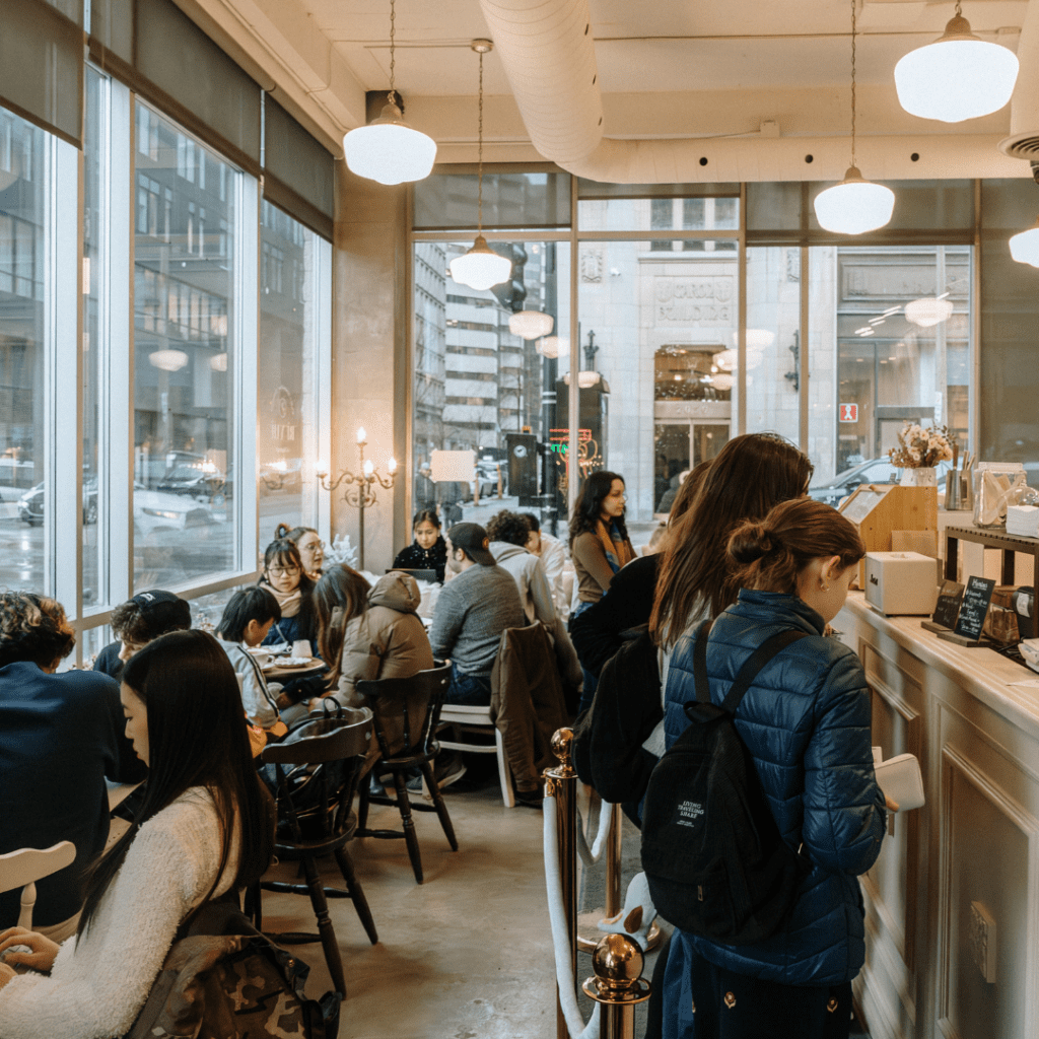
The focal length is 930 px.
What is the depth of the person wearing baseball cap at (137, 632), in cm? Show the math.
Edge pixels: (93, 669), (185, 600)
True size ≈ 36.6 cm
Apparent size = √((185 − 93)² + (669 − 600)²) = 115 px
Distance = focal length × true size ÷ apparent size = 930 × 36.6 ÷ 115 = 296.0 cm
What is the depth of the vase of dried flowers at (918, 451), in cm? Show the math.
Edge pixels: (889, 454), (955, 454)
True size ≈ 22.9 cm
Apparent size = 955 − 889 = 66 px
Distance = focal length × true size ÷ apparent size = 930 × 22.9 ÷ 66 = 322.7 cm
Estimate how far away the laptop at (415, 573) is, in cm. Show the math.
Edge pixels: (388, 570), (435, 571)
True size ≈ 33.5 cm
Apparent size = √((435 − 388)² + (571 − 570)²) = 47 px
Distance = focal length × true size ÷ apparent size = 930 × 33.5 ÷ 47 = 662.9 cm
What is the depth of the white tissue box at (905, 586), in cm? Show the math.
Edge pixels: (864, 582), (937, 582)
True size ≈ 19.1 cm
Apparent size = 937 − 864 = 73 px
Distance = focal length × true size ÷ apparent size = 930 × 19.1 ÷ 73 = 243.3 cm
